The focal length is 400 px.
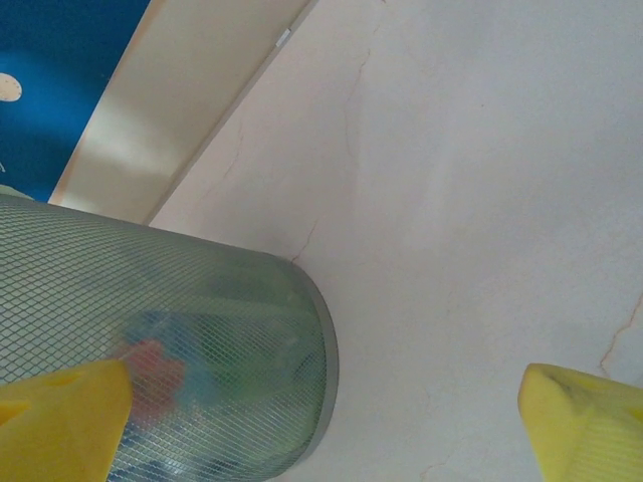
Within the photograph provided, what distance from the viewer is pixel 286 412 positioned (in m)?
0.288

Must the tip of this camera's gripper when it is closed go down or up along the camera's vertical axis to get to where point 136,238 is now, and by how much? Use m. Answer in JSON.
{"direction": "up", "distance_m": 0.035}

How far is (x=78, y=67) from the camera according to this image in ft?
1.419

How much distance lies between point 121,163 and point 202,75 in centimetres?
17.9

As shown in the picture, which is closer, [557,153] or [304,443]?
[557,153]

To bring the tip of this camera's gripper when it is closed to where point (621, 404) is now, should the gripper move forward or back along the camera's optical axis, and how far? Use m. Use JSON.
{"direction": "back", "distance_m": 0.023}

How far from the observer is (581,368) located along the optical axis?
222 millimetres

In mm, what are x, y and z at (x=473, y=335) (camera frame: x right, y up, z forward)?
(104, -64, 265)

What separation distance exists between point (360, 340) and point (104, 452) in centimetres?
25.6

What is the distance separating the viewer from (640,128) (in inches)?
8.62

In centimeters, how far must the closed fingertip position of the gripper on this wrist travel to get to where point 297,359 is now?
22.0

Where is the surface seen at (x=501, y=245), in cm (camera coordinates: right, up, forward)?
(12.1, -0.3, 26.0)

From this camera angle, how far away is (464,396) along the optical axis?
263 millimetres

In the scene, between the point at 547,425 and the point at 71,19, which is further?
the point at 71,19

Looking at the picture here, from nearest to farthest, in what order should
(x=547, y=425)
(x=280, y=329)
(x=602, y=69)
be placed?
(x=547, y=425) < (x=602, y=69) < (x=280, y=329)

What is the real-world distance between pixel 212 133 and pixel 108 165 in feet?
0.526

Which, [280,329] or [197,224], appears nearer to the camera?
[280,329]

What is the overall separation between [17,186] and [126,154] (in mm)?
149

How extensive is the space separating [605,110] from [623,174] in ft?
0.133

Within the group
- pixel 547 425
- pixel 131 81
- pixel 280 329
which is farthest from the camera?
pixel 131 81

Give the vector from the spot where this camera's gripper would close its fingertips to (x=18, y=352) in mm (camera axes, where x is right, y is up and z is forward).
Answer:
(-133, -15, 77)

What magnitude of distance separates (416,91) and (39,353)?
1.004 feet

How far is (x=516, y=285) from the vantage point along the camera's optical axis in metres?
0.251

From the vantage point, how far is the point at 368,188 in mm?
342

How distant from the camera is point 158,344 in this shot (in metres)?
0.223

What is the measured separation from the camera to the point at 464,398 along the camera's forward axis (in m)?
0.263

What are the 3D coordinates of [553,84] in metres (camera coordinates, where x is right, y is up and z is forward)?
(0.151, 0.101, 0.253)
